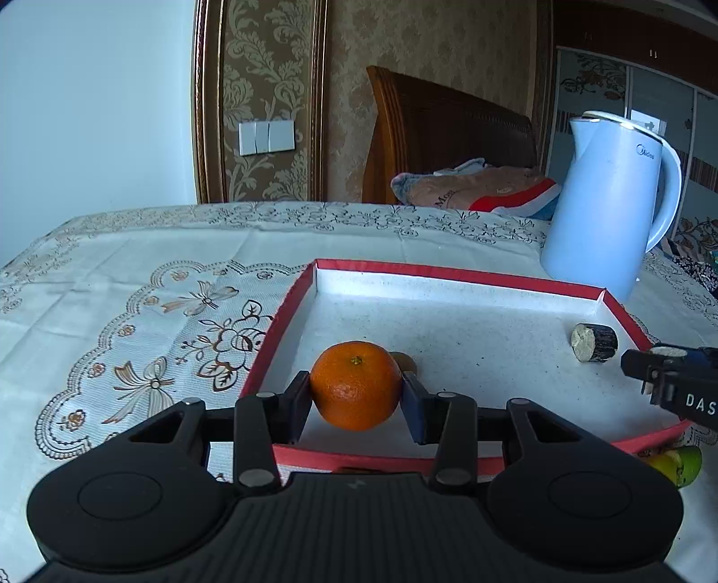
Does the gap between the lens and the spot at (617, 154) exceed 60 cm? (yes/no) No.
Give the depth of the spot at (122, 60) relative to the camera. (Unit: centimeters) 51.1 cm.
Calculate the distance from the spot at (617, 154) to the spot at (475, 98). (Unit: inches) 60.0 in.
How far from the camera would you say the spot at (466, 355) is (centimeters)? 25.3 cm.
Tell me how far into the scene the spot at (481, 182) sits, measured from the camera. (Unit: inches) 48.7 in.
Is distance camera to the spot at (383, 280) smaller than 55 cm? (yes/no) Yes.
